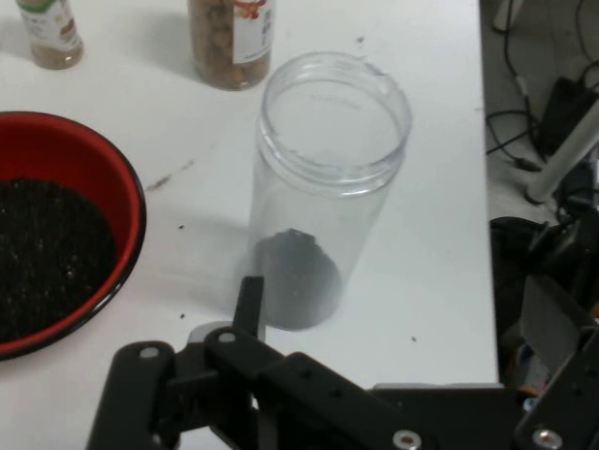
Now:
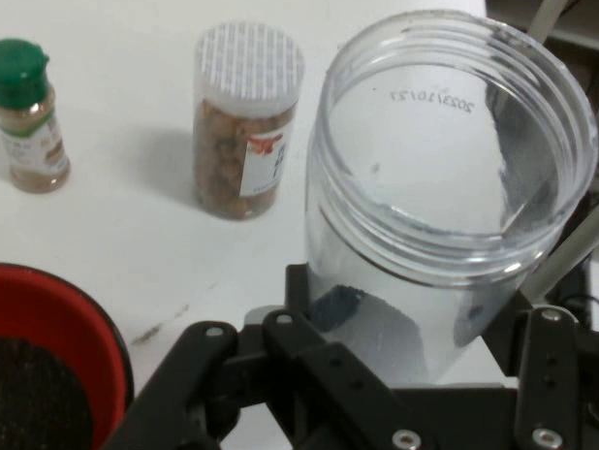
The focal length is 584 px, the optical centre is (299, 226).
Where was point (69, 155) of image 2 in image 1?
[81, 35]
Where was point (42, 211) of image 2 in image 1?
[61, 85]
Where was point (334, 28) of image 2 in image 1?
out of view
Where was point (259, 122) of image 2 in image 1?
out of view
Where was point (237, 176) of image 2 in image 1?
[229, 43]
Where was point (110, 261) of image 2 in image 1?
[123, 125]
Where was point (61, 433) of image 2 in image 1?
[88, 249]
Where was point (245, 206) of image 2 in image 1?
[240, 75]
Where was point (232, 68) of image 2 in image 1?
out of view
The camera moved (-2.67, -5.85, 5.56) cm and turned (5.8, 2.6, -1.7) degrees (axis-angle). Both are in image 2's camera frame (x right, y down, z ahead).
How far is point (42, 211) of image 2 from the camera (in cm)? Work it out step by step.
Match in image 1: (61, 85)
Lens distortion: small
With the camera's turn undone = (61, 85) rotated by (-5.8, -2.6, 1.7) degrees = (38, 137)
Shift in y = 137 − 211 = -74 px
Pixels from centre = 137 − 226 = -89 px
Depth = (focal length × move down − pixels from centre × move ahead) ÷ shift = (584 × (-5.85) − (-89) × 5.56) ÷ (-74) = (-3416.4 − (-494.84)) ÷ (-74) = -2921.56 ÷ (-74) = 39.5 cm
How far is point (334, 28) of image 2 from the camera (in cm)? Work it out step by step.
Match in image 1: out of view, so can't triangulate
Depth ≈ 56.2 cm
